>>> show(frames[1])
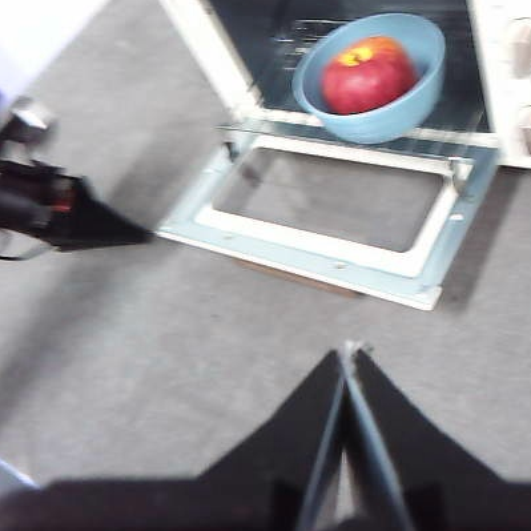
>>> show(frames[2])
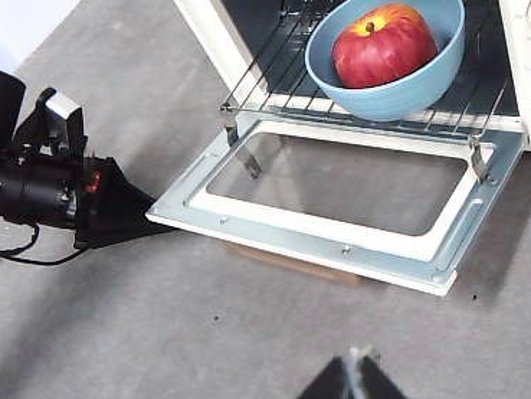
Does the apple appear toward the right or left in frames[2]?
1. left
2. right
2.
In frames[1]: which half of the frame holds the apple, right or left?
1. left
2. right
2.
